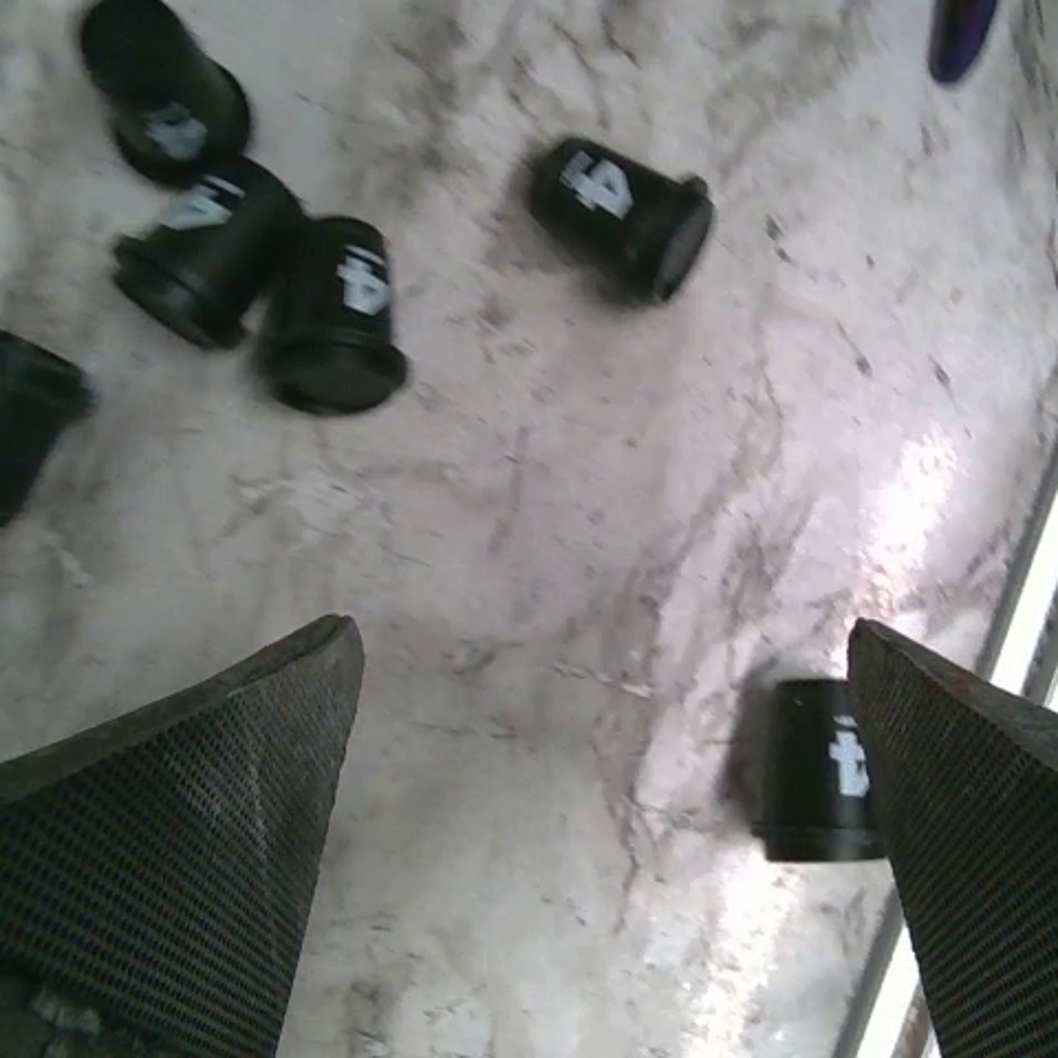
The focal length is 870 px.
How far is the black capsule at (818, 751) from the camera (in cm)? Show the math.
True size ≈ 4.2 cm
Opposite edges: (818, 679), (818, 860)
Size in the image = 860 - 679 = 181 px
Distance from the camera = focal length · true size / size in the image = 870 · 4.2 / 181 = 20.2 cm
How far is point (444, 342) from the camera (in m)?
0.24
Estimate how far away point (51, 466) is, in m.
0.23
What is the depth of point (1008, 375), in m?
0.25
